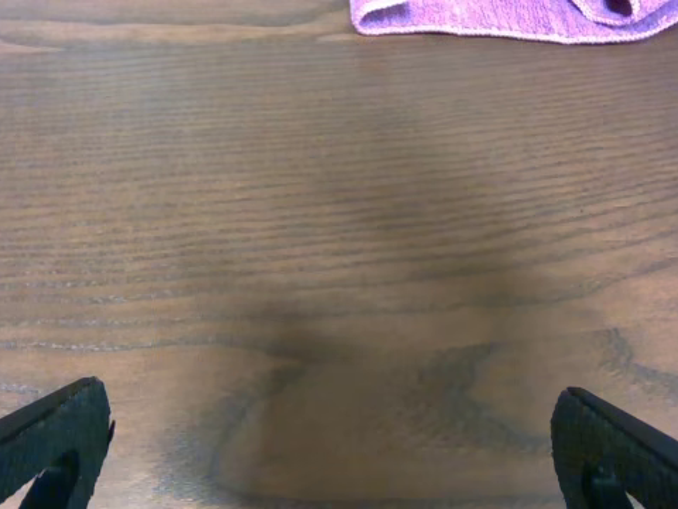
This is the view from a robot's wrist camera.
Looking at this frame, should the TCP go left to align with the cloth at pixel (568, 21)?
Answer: no
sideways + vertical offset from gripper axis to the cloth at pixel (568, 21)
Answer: right: 142 millimeters and up: 84 millimeters
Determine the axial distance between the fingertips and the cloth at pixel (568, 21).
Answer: 233 millimeters
